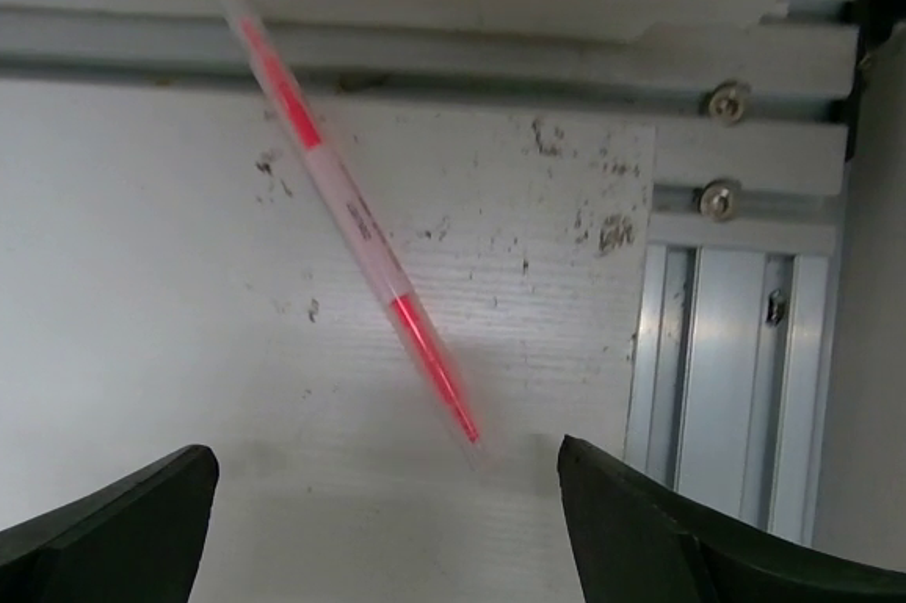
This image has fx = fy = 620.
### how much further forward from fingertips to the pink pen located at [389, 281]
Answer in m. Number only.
0.056

